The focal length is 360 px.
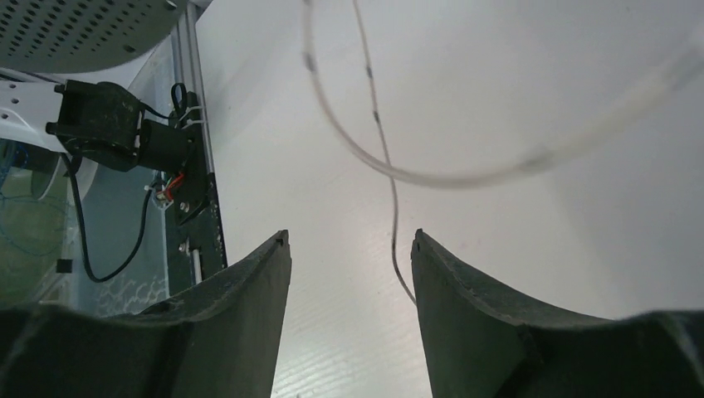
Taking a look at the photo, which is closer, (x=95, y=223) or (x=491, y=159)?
(x=491, y=159)

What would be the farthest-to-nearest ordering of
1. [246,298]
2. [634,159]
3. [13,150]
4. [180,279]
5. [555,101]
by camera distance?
[13,150] > [180,279] > [555,101] > [634,159] > [246,298]

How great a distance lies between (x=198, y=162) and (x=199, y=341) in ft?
1.516

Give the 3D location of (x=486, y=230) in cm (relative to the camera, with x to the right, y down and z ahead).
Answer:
(8.8, 2.1, 23.8)

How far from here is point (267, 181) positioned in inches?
15.47

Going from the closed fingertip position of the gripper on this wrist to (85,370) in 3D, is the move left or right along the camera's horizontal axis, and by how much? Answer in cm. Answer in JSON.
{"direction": "left", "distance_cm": 2.8}

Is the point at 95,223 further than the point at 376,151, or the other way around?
the point at 95,223

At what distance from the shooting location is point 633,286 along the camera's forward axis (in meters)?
0.185

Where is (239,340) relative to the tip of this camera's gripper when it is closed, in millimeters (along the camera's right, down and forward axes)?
(-25, 15, -68)

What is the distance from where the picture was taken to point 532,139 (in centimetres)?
23.1

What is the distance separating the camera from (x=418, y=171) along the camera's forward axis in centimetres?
27.9

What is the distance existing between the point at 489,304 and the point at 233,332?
0.183ft

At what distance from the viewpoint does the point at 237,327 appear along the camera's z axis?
0.079 metres

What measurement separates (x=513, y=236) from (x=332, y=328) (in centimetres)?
16.3

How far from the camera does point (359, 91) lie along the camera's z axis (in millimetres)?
334

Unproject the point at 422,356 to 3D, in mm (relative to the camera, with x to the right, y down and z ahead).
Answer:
(47, 109, 247)

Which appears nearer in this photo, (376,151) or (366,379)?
(366,379)

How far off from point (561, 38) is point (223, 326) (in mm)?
263

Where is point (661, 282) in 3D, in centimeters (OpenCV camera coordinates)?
(15.5, 4.2, 17.9)

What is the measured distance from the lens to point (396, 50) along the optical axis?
0.317 m

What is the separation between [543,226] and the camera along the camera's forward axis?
21.7cm

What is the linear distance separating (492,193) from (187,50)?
570mm

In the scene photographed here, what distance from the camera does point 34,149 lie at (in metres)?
0.676

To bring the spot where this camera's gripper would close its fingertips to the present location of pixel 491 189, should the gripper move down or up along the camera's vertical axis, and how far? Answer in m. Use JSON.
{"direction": "up", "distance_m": 0.023}

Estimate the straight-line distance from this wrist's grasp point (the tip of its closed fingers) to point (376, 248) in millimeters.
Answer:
142

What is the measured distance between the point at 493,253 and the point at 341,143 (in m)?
0.170

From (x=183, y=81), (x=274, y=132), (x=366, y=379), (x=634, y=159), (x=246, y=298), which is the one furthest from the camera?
(x=183, y=81)
